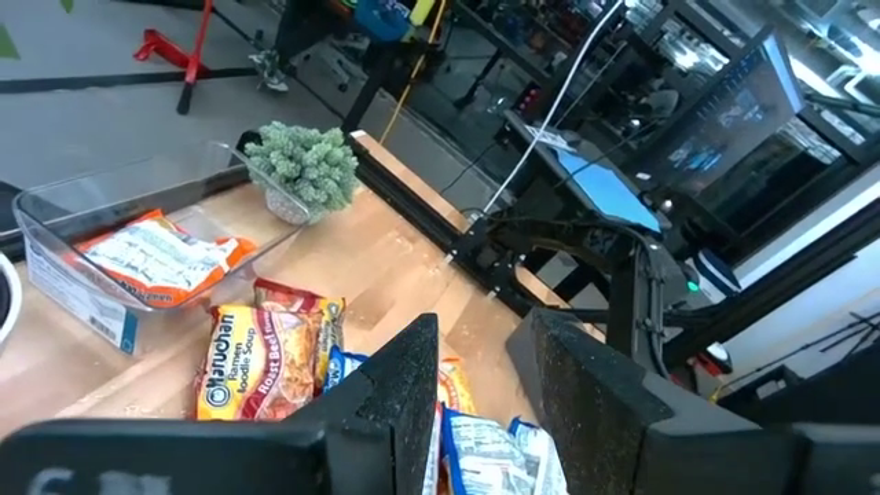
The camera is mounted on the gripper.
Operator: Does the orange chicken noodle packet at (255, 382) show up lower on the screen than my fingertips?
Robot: yes
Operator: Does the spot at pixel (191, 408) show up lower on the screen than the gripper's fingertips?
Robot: yes
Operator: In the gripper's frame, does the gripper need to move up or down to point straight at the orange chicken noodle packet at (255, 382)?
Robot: down
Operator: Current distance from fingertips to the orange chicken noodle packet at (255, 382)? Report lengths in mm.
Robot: 382 millimetres
